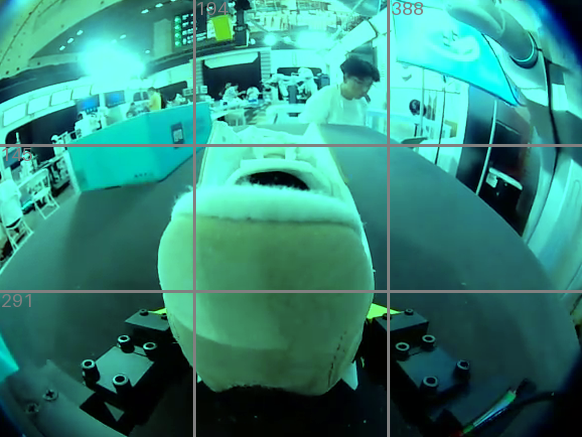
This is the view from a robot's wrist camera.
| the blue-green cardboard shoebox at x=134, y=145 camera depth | 31 centimeters |
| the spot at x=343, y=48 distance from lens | 434 centimeters |
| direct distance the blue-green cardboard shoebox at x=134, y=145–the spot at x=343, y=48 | 630 centimeters |
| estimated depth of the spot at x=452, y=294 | 14 centimeters |
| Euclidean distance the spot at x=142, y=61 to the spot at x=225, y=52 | 279 centimeters |
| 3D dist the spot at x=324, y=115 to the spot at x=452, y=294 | 126 centimeters |
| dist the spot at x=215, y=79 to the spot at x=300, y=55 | 257 centimeters |
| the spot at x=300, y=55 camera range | 488 centimeters |
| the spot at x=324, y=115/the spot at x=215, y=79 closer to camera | the spot at x=324, y=115 |
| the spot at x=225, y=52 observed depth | 464 centimeters |
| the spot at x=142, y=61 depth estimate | 408 centimeters |
